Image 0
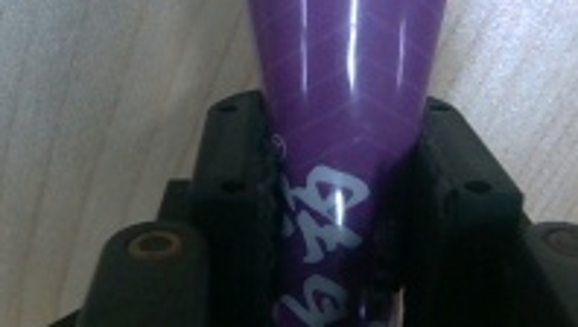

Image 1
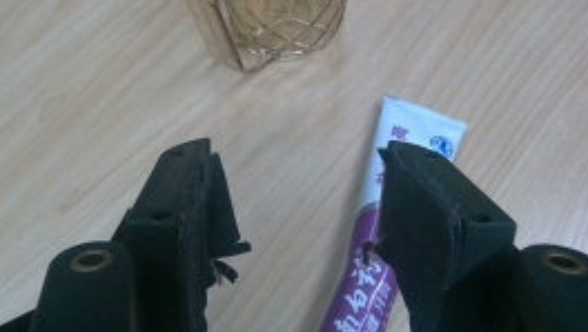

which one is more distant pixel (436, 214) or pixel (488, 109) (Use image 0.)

pixel (488, 109)

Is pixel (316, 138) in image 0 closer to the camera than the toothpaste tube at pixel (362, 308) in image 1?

yes

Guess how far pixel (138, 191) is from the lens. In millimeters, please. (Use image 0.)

116 millimetres

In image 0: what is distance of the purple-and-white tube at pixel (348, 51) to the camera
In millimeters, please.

71 millimetres

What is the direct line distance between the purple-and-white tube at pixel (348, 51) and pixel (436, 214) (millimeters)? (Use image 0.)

21 millimetres

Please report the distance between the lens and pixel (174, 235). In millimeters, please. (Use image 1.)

74 millimetres

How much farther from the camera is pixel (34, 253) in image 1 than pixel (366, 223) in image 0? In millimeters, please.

164 millimetres

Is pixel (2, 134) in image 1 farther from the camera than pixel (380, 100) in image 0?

yes

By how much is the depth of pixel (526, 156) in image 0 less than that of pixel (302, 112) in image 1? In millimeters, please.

165 millimetres

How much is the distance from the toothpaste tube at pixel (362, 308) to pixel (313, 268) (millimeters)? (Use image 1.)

42 millimetres

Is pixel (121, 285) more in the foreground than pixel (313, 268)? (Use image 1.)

yes

